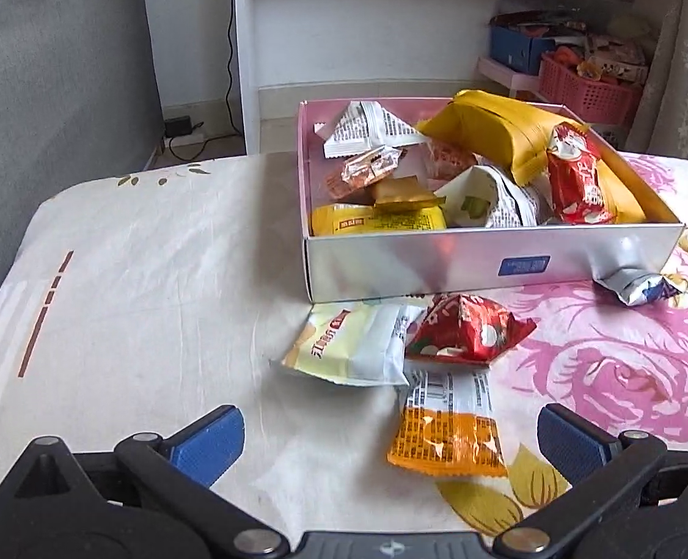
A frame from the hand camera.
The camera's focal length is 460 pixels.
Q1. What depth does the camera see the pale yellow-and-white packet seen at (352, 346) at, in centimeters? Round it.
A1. It's about 21 cm away.

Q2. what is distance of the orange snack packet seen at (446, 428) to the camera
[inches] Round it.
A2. 7 in from the camera.

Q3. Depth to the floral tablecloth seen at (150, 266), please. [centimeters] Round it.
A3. About 28 cm.

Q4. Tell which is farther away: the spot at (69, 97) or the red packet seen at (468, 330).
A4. That would be the spot at (69, 97).

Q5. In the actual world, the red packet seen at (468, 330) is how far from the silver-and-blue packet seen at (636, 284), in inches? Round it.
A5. approx 5 in

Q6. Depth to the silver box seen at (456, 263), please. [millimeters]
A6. Depth: 247 mm.

